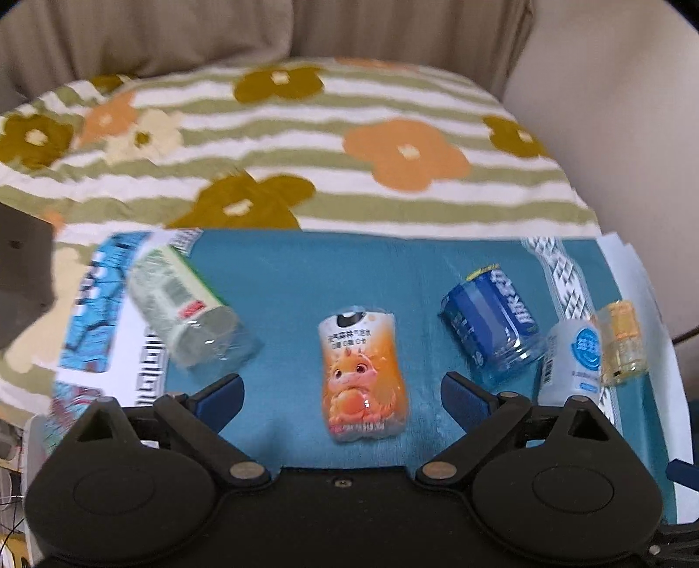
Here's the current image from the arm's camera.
Out of the striped floral blanket @ (305, 144) and the green-white cup @ (188, 310), the one further from the camera is the striped floral blanket.
From where the picture was taken, the blue cup @ (493, 323) is about 23 cm away.
The estimated depth of the yellow cup @ (620, 341) from the camera is 24 cm.
Pixel (310, 420) appears at a camera distance of 24 cm.
The yellow cup @ (620, 341) and the blue cloth @ (288, 284) sit about 34 cm from each other.
The camera is separated from the blue cloth @ (288, 284) by 29 cm.
